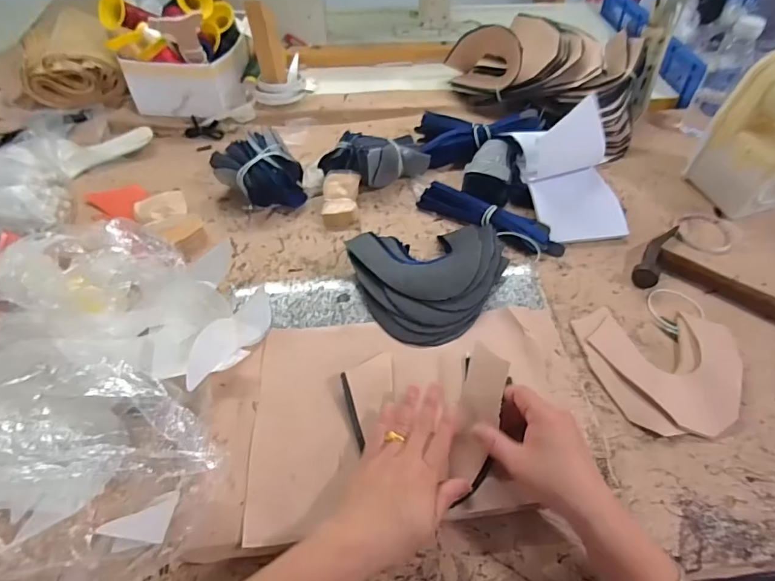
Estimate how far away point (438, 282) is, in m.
0.56
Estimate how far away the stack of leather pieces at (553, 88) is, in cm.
85.8
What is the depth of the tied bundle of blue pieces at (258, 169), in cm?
69.4
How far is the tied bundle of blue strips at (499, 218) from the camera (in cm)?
67.5
